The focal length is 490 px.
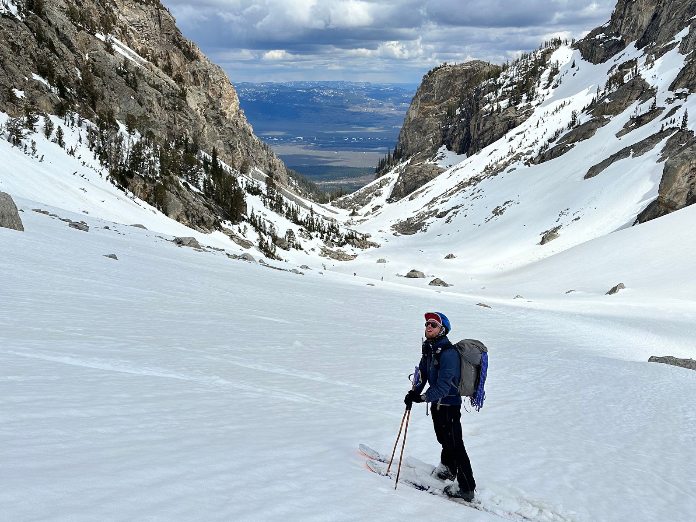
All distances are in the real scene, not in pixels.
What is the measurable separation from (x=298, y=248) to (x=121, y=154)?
21.1 meters

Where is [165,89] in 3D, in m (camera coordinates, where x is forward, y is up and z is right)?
(62.44, 22.29, -23.86)

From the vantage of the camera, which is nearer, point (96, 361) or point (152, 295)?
point (96, 361)

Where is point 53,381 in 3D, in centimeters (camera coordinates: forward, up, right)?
(573, -144, -355)

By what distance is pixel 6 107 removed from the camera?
36.3 m

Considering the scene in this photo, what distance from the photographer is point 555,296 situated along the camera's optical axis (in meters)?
28.0

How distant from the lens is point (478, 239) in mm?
58125

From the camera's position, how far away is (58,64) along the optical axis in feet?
154

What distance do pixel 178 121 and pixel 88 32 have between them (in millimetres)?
13723

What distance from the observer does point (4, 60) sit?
39.2m

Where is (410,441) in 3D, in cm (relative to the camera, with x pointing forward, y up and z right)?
(699, -256, 88)

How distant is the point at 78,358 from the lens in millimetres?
6882

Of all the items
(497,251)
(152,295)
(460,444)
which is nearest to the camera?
(460,444)

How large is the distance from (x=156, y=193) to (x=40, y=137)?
31.4 feet

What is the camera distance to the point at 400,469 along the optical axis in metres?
5.58

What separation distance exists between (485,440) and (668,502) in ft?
7.51

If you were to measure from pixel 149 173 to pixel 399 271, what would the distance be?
84.4ft

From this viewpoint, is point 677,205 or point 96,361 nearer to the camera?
point 96,361

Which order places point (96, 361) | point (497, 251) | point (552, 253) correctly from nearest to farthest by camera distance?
point (96, 361) → point (552, 253) → point (497, 251)

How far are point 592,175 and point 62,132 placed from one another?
52.8m

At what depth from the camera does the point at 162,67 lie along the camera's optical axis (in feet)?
240

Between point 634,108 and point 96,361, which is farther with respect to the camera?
point 634,108

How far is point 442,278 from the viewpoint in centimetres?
4358
